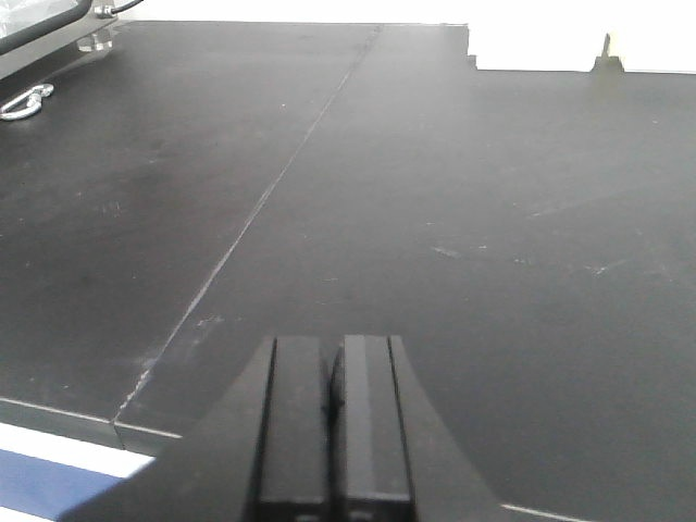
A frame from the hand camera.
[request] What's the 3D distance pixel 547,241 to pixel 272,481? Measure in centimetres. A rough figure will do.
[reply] About 33 centimeters apart.
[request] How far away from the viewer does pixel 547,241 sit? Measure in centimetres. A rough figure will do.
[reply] 36 centimeters or so.
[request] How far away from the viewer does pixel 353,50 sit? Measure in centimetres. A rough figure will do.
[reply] That's 76 centimeters.
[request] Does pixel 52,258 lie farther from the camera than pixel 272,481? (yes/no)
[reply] yes
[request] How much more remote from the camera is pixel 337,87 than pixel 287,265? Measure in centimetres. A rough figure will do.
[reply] Looks like 27 centimeters.
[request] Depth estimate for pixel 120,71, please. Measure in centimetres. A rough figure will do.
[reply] That's 73 centimeters.
